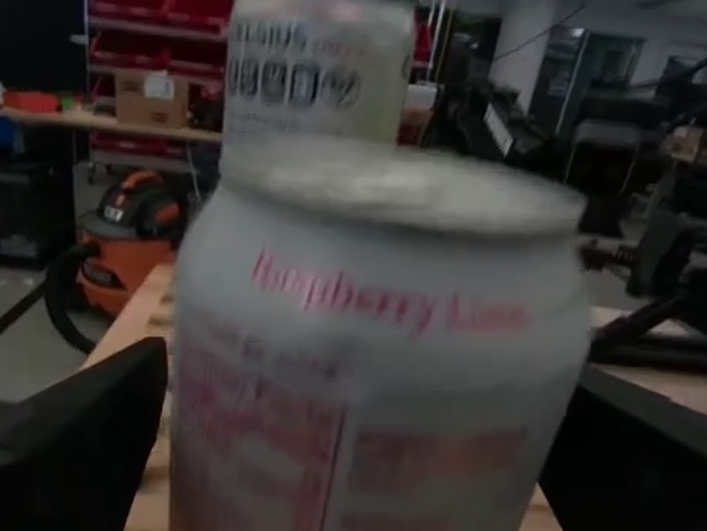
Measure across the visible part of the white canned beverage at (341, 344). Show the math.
Actual size ≈ 5.7 cm
Opposite edges: (176, 344), (588, 344)
Apparent size = 588 − 176 = 412 px
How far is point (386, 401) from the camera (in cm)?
5.6
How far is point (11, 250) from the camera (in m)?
2.498
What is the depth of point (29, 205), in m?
2.380
